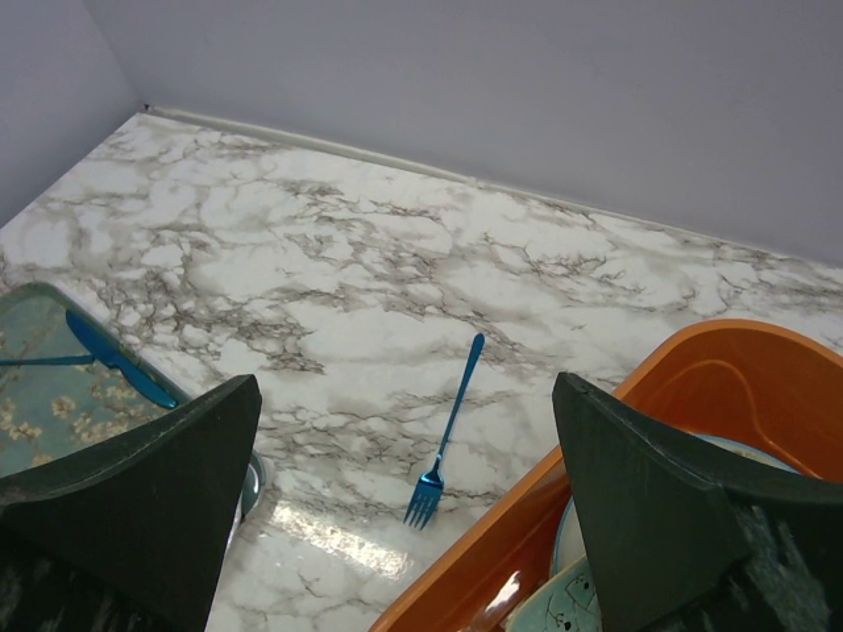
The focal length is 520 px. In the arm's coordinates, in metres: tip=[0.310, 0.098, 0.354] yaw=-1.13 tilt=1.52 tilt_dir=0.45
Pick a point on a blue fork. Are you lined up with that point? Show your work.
Blue fork: pixel (428, 487)
Where the gripper would land, going straight down: (443, 594)
Offset right in the picture ~ -0.011 m
Offset up in the picture ~ 0.086 m
Picture right, in the arm's axes = (cos(yaw), sin(yaw)) = (cos(-1.13), sin(-1.13)) = (0.427, -0.904)
Picture up, in the arm's axes = (-sin(yaw), cos(yaw)) = (0.904, 0.427)
Move = offset right * picture right + offset up * picture up = -0.011 * (0.427, -0.904) + 0.086 * (0.904, 0.427) = (0.073, 0.047) m
Goal = tip + move = (0.310, 0.098) + (0.073, 0.047) = (0.383, 0.145) m
Length of the move = sqrt(0.073**2 + 0.047**2) = 0.087 m
Lined up (within 0.02 m)? 0.087 >= 0.02, so no
